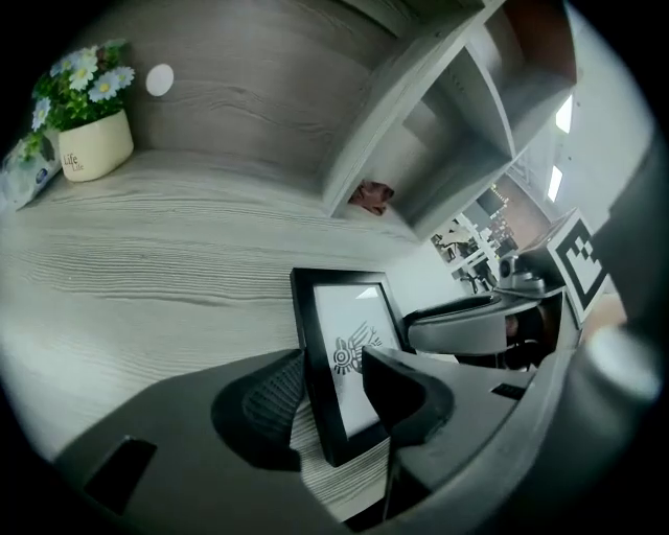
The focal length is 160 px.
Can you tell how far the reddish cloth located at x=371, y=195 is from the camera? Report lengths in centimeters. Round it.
29

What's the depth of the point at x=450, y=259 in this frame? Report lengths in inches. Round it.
102

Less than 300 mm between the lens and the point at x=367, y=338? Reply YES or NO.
YES

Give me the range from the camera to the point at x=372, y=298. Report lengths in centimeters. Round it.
16

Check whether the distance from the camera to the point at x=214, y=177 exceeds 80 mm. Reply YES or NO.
YES

